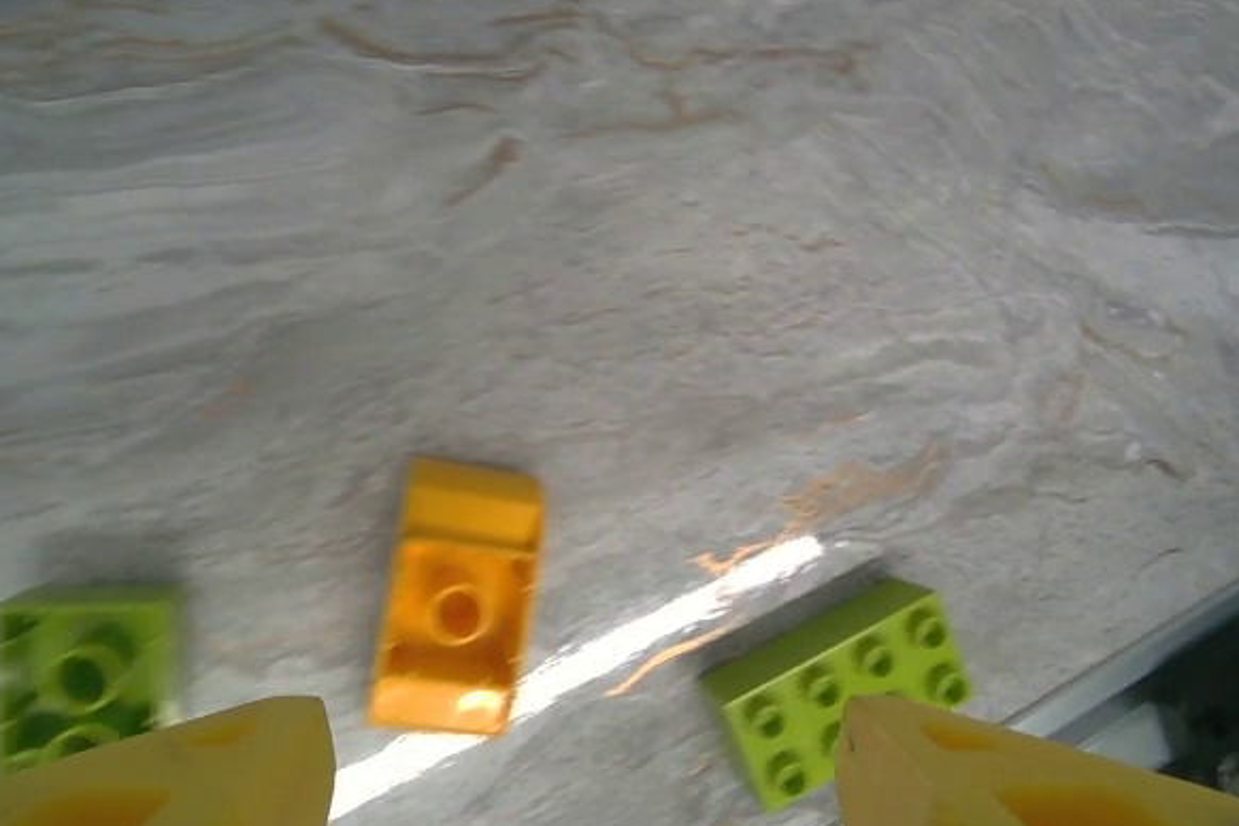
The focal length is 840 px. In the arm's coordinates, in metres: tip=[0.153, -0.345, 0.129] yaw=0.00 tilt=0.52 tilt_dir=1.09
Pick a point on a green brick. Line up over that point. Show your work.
Green brick: pixel (886, 641)
Spot straight below the gripper: (475, 593)
Gap right in the picture ≈ 0.103 m
Gap up in the picture ≈ -0.018 m
Picture right, in the arm's axes = (cos(yaw), sin(yaw)) = (cos(0.00), sin(0.00)) = (1.000, 0.000)
Picture up, in the arm's axes = (-sin(yaw), cos(yaw)) = (0.000, 1.000)
Move = gap right × picture right + gap up × picture up = 0.103 × (1.000, 0.000) + (-0.018) × (0.000, 1.000) = (0.103, -0.018) m
New position = tip + move = (0.153, -0.345) + (0.103, -0.018) = (0.256, -0.363) m
Length of the move = √(0.103² + (-0.018)²) = 0.105 m
Already lined up (within 0.02 m)? 0.105 ≥ 0.02, so no
